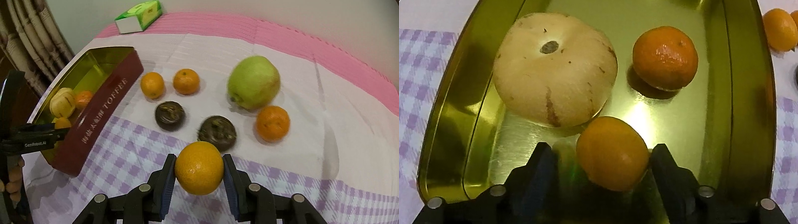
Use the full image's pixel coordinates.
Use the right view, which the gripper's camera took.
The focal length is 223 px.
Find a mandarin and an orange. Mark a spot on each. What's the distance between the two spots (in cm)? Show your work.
Mandarin: at (666, 57), depth ≈ 11.8 cm
Orange: at (613, 153), depth ≈ 10.0 cm
Offset in the image plane ≈ 5.6 cm
Depth offset = 11.8 - 10.0 = 1.8 cm
Total distance = √(offset in the image plane² + depth offset²) = √(5.6² + 1.8²) = 5.9 cm
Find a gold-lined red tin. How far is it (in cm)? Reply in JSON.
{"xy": [750, 61], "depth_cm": 12.3}
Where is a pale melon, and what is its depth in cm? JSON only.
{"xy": [554, 68], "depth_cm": 9.6}
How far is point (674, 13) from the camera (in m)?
0.168
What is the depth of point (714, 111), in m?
0.140
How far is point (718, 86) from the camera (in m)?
0.147
